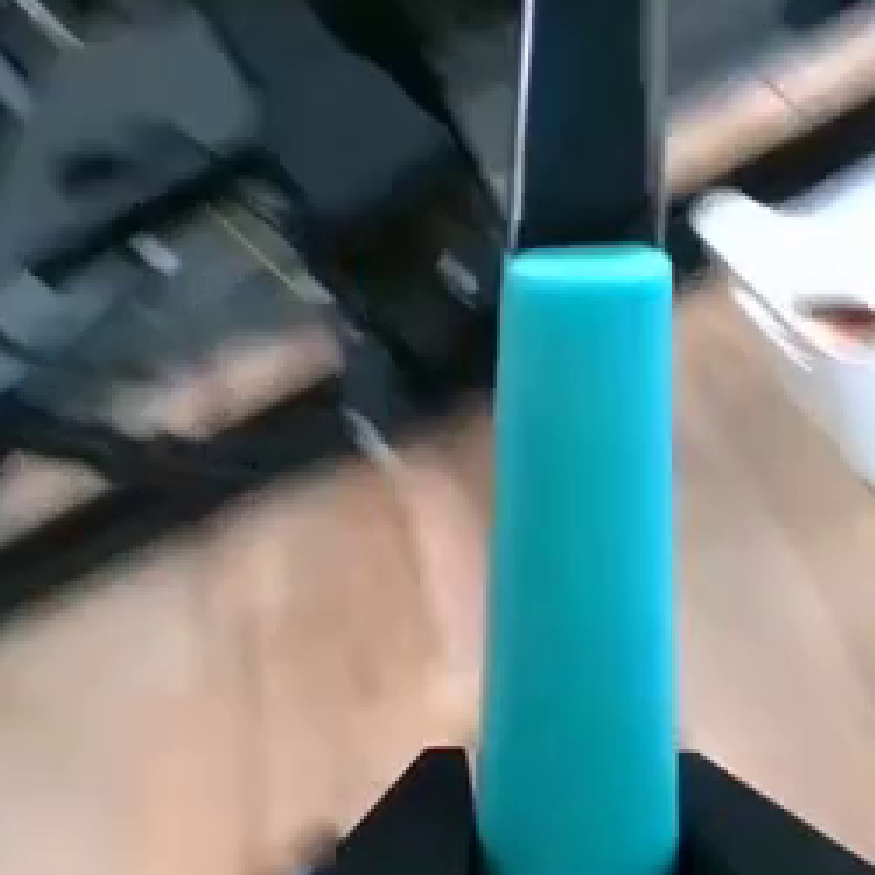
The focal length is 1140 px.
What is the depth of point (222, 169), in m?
0.91
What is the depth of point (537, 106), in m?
0.08
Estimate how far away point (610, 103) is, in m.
0.08
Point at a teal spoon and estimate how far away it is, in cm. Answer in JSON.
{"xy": [586, 568], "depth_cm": 7.8}
